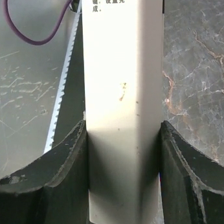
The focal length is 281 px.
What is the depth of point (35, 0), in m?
0.61
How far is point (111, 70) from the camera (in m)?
0.11
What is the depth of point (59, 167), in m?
0.09
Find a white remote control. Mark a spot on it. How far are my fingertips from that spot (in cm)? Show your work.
Where the fingertips would meet: at (125, 125), depth: about 15.0 cm
White remote control: at (124, 54), depth: about 11.0 cm
Ahead = object depth - fingertip depth = 11.0 - 15.0 = -4.0 cm
Right of the fingertips: about 0.0 cm
Down from the fingertips: about -3.2 cm
Straight-line distance = sqrt(ahead^2 + right^2 + down^2) = sqrt((-4.0)^2 + 0.0^2 + (-3.2)^2) = 5.1 cm
